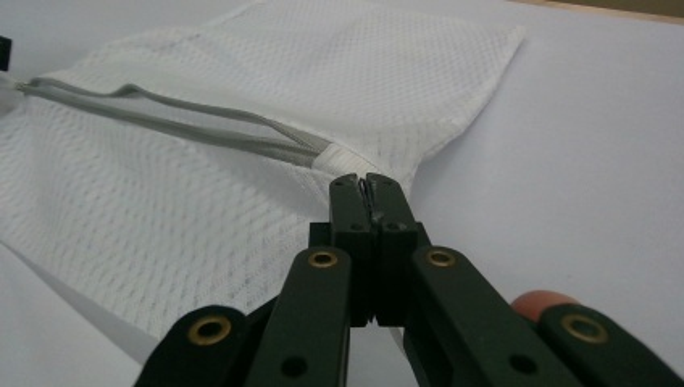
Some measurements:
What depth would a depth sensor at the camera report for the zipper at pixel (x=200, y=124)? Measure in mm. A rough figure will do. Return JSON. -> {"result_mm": 226}
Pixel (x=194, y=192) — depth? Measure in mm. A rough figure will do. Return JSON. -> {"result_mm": 186}
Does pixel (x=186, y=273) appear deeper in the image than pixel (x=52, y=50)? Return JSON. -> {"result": false}
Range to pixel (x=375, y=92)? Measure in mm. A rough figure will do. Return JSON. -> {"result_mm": 258}
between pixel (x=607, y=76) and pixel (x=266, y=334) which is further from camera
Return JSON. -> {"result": "pixel (x=607, y=76)"}
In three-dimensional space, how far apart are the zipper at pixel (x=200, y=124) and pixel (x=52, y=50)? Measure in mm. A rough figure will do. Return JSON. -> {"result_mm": 252}
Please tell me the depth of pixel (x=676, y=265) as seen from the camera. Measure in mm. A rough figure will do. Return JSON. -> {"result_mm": 153}
